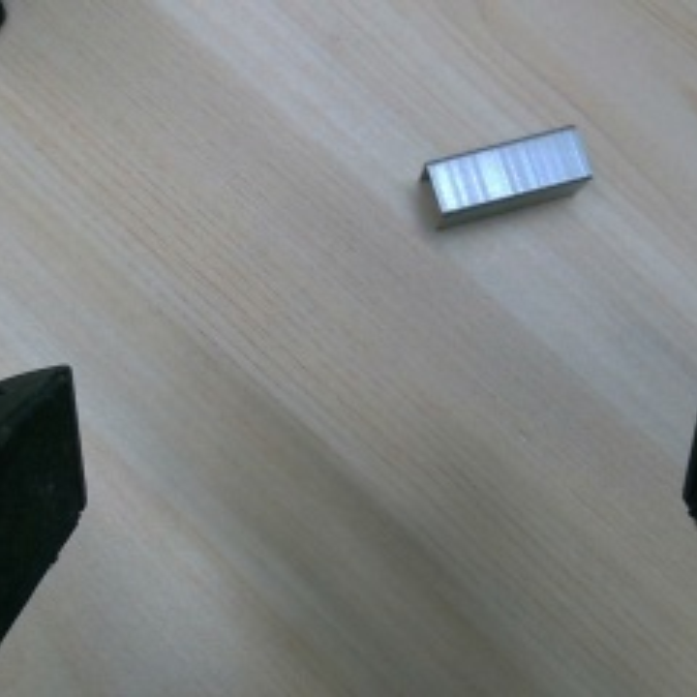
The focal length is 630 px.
The width of the staples is 1.4 cm.
The staples sits 13.4 cm from the camera.
The longest measurement of the staples is around 3.3 cm.
